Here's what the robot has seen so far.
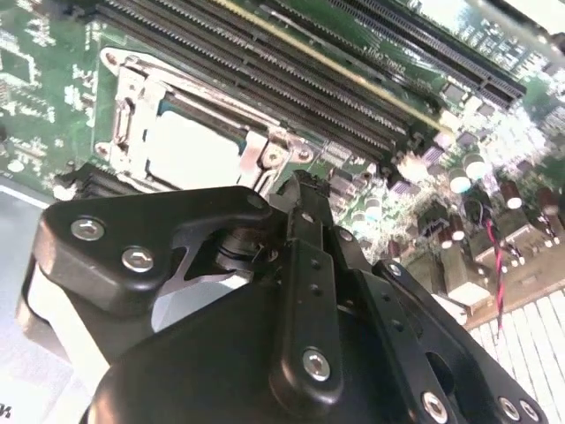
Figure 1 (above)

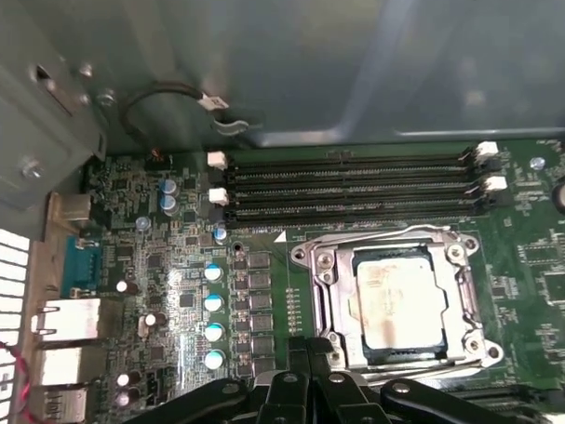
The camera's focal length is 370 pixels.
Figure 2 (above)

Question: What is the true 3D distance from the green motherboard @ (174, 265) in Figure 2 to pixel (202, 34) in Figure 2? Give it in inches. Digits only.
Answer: 4.4

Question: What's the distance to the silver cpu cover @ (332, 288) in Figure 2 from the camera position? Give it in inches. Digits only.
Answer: 7.3

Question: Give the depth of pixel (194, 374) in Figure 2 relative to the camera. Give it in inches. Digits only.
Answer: 6.9

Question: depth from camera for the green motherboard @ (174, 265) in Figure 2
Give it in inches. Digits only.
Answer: 7.5

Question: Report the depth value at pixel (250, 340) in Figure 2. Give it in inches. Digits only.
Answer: 7.1

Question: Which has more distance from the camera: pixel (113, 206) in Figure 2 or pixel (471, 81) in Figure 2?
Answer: pixel (113, 206) in Figure 2

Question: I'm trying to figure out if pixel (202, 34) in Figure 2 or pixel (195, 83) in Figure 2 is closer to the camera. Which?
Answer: pixel (202, 34) in Figure 2

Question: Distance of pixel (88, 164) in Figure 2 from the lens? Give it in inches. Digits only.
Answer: 8.1

